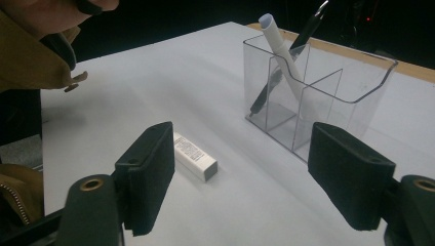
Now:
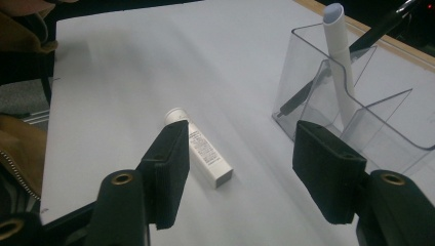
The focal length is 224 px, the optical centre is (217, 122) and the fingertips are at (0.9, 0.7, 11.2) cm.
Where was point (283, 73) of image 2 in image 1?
[245, 78]
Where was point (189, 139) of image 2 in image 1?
[174, 144]
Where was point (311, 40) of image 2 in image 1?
[258, 45]
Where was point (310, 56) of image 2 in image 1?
[261, 58]
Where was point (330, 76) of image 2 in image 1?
[282, 73]
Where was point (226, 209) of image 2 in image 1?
[217, 198]
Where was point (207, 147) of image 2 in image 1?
[192, 148]
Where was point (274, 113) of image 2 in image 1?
[246, 115]
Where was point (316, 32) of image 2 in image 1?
[261, 39]
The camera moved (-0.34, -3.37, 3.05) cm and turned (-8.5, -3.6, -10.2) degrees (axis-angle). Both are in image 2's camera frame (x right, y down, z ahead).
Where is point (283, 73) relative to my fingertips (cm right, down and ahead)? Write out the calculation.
In image 1: (245, 78)
Lens distortion: small
Without the rotation = (245, 78) rotated by (8.5, 3.6, 10.2) degrees = (272, 49)
Shift in y = 49 − 73 = -24 px
Pixels from centre = 49 − 122 = -73 px
Depth = (focal length × move down − pixels from centre × move ahead) ÷ shift = (224 × (-3.37) − (-73) × 3.05) ÷ (-24) = (-754.88 − (-222.65)) ÷ (-24) = -532.23 ÷ (-24) = 22.2 cm
Right of the camera = (x − centre x) × depth ÷ focal length = (283 − 217) × 22.2 ÷ 224 = 6.5 cm
Down from the camera = (y − centre y) × depth ÷ focal length = (73 − 122) × 22.2 ÷ 224 = -4.9 cm
From the fingertips = (right, down, depth) − fingertips = (6.5, -4.9, 22.2) − (0.9, 0.7, 11.2) = (5.6, -5.6, 11.0) cm
Would the fingertips close on that exact spot? no
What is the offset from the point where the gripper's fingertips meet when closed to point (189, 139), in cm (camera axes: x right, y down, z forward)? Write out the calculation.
In image 1: (174, 144)
Lens distortion: small
Without the rotation = (174, 144) rotated by (8.5, 3.6, 10.2) degrees = (188, 104)
Shift in y = 104 − 139 = -35 px
Pixels from centre = 104 − 122 = -18 px
Depth = (focal length × move down − pixels from centre × move ahead) ÷ shift = (224 × (-3.37) − (-18) × 3.05) ÷ (-35) = (-754.88 − (-54.9)) ÷ (-35) = -699.98 ÷ (-35) = 20.0 cm
Right of the camera = (x − centre x) × depth ÷ focal length = (189 − 217) × 20.0 ÷ 224 = -2.5 cm
Down from the camera = (y − centre y) × depth ÷ focal length = (139 − 122) × 20.0 ÷ 224 = 1.5 cm
From the fingertips = (right, down, depth) − fingertips = (-2.5, 1.5, 20.0) − (0.9, 0.7, 11.2) = (-3.4, 0.8, 8.8) cm
Would the fingertips close on that exact spot? no
